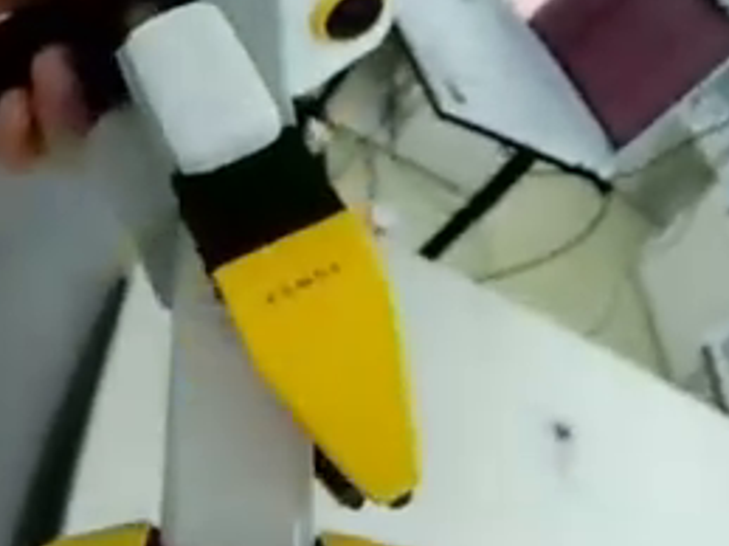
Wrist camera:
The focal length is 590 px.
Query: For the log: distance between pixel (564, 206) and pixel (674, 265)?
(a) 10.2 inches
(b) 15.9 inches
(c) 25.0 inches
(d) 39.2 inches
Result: c
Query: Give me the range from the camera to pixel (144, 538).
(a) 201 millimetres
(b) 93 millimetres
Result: b
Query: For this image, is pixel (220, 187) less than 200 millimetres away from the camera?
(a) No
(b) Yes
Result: b
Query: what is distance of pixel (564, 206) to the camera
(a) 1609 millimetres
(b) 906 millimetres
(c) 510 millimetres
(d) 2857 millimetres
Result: d
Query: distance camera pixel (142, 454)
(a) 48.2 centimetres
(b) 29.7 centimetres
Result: b
